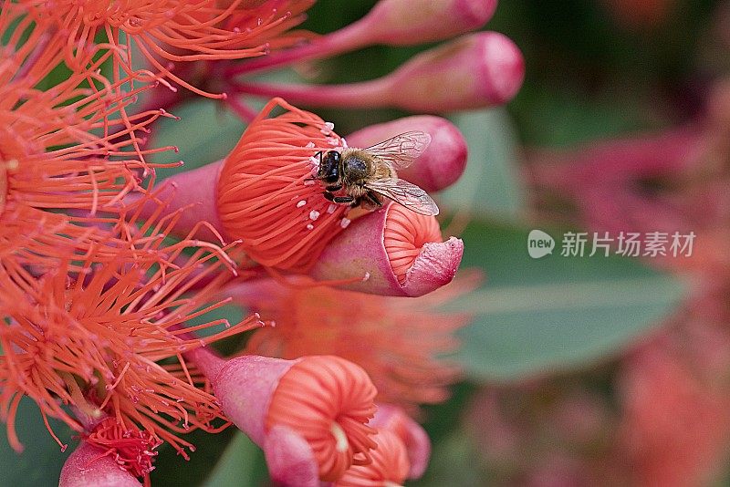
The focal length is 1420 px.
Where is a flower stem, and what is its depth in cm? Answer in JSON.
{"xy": [324, 92], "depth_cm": 19.2}
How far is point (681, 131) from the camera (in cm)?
31.0
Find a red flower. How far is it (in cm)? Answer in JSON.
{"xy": [363, 334], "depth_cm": 20.2}
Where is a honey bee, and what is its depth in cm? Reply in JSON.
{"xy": [376, 174], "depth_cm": 16.6}
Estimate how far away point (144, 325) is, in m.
0.165
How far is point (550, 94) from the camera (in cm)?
30.1
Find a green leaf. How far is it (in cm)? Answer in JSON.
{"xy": [552, 306], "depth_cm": 24.4}
